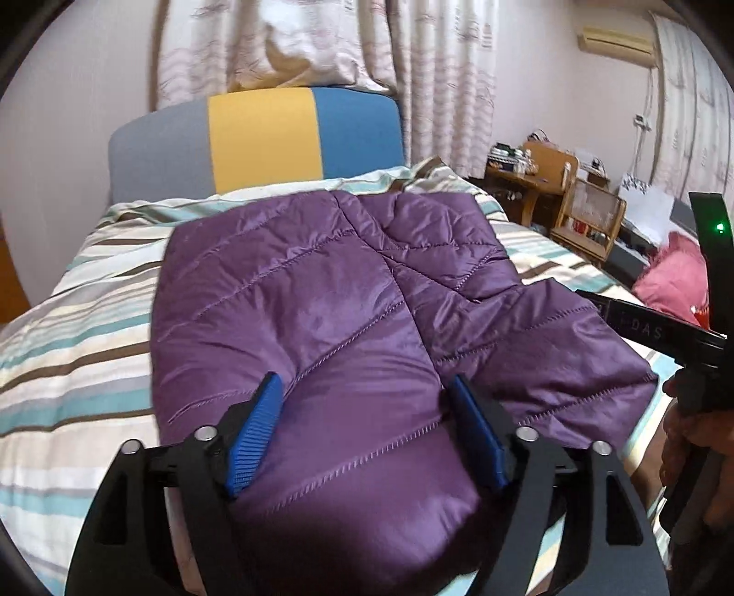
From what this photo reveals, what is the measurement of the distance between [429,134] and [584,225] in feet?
4.099

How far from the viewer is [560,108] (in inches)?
63.52

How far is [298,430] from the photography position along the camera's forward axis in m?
0.097

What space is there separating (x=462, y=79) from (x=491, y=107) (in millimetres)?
277

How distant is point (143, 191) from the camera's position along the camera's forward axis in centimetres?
64.3

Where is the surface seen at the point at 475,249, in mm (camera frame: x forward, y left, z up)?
(170, -69, 37)

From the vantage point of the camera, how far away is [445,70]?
3.174ft

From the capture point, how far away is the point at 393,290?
0.159m

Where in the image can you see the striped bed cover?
(78, 358)

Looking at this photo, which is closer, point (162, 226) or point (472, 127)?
point (162, 226)

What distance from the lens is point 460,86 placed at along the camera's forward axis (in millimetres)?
1064

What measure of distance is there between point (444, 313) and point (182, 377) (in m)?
0.137

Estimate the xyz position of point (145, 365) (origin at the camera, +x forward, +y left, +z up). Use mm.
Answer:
(210, 213, -55)

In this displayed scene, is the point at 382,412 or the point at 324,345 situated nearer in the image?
the point at 382,412

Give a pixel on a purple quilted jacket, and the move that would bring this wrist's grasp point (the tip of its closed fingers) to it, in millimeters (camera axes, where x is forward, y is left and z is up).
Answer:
(330,321), offset (12, 18, 28)

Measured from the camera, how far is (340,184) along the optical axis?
0.936m

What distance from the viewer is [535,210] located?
1.581m

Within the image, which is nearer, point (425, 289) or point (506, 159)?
point (425, 289)
